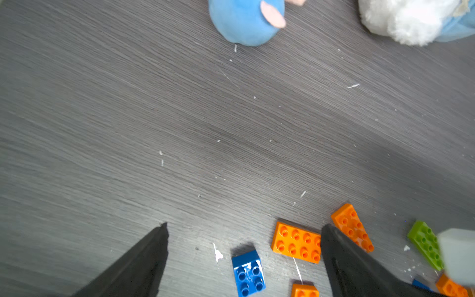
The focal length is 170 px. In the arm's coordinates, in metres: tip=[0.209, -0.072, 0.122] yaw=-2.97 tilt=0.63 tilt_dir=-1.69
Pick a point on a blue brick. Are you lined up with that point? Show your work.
Blue brick: pixel (248, 273)
Where the gripper would land if lowered straight down: (221, 200)
Error right in the picture ≈ 0.027 m
Error up in the picture ≈ -0.071 m
Picture right, in the arm's axes = (cos(yaw), sin(yaw)) = (cos(-2.97), sin(-2.97)) = (-0.985, -0.171)
Picture up, in the arm's axes = (-sin(yaw), cos(yaw)) = (0.171, -0.985)
Move = error right × picture right + error up × picture up = 0.027 × (-0.985, -0.171) + (-0.071) × (0.171, -0.985) = (-0.039, 0.065) m
New position = tip + move = (0.209, -0.072) + (-0.039, 0.065) = (0.170, -0.007) m
Length of the move = √((-0.039)² + 0.065²) = 0.076 m
Lined up (within 0.02 m)? 0.076 ≥ 0.02, so no
